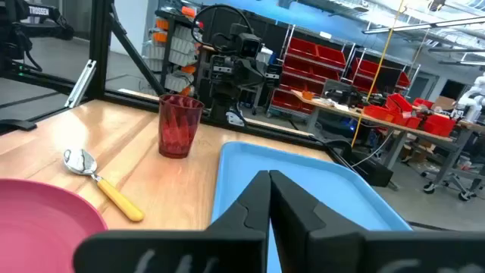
Prompt: In normalised coordinates running from -1 at the right edge to +1 at the left edge, is the spoon handle located at column 132, row 211's horizontal coordinate positive or negative?
1. negative
2. positive
Response: 2.

Prompt: Taking leftward in the camera view as positive, is the sideways position of the spoon handle located at column 132, row 211 minus that of the gripper positive or negative?
1. positive
2. negative
Response: 1.

